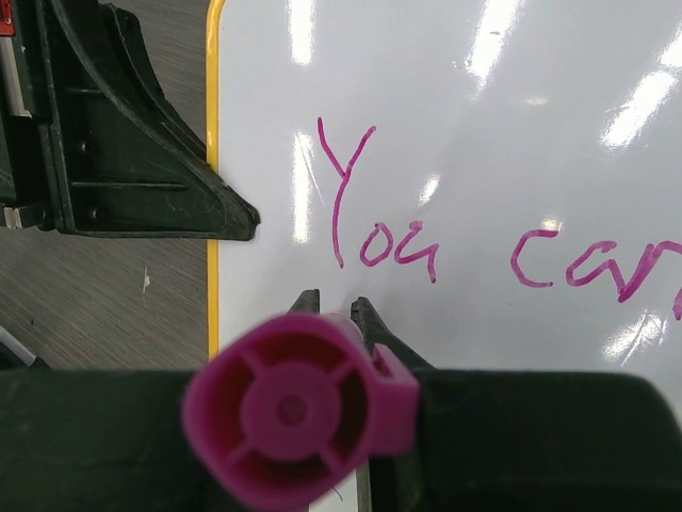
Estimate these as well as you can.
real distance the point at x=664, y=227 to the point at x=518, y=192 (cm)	4.7
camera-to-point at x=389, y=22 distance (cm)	15.3
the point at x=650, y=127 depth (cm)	13.2
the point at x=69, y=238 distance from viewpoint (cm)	37.9
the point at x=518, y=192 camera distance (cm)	15.1
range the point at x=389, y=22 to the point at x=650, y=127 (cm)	9.5
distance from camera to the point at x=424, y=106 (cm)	15.5
